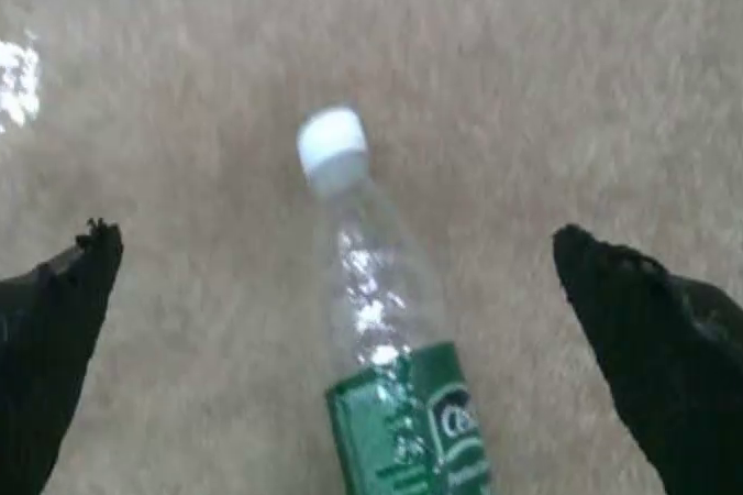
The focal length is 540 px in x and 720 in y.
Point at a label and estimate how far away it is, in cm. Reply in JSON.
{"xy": [411, 451], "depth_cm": 20.7}
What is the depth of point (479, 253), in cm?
28.0
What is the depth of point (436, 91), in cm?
29.5
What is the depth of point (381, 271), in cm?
24.5
